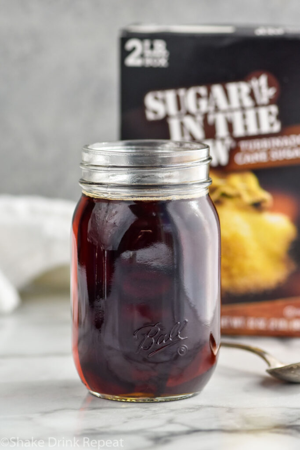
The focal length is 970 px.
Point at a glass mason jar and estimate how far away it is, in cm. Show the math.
Position in the image: (145, 271)
Edges: (145, 401), (146, 142)
Size in the image = sqrt((146 - 145)^2 + (401 - 142)^2) = 259 px
Physical size: about 13.0 cm
Distance from the camera = focal length * physical size / size in the image = 970 * 13.0 / 259 = 48.7 cm
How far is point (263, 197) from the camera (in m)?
0.609
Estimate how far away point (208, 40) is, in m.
0.596
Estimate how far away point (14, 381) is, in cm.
53.8
